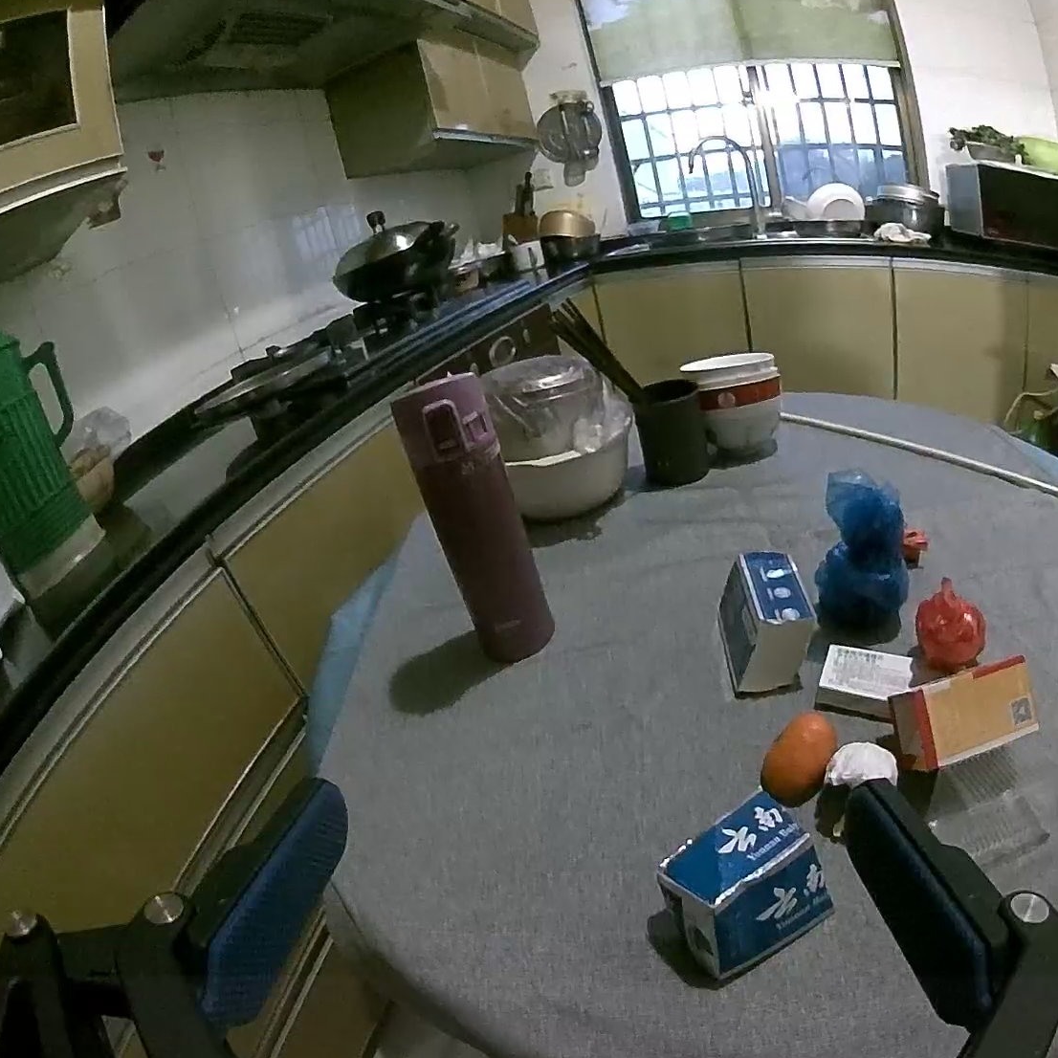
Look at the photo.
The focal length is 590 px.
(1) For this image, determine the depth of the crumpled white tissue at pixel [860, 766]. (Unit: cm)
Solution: 29.2 centimetres
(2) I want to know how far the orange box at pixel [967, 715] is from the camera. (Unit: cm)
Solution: 27.9 centimetres
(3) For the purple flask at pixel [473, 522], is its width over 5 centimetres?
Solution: yes
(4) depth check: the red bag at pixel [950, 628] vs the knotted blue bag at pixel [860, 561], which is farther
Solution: the knotted blue bag
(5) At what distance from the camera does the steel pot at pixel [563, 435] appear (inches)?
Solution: 22.5 inches
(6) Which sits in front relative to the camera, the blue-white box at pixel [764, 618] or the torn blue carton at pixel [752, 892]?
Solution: the torn blue carton
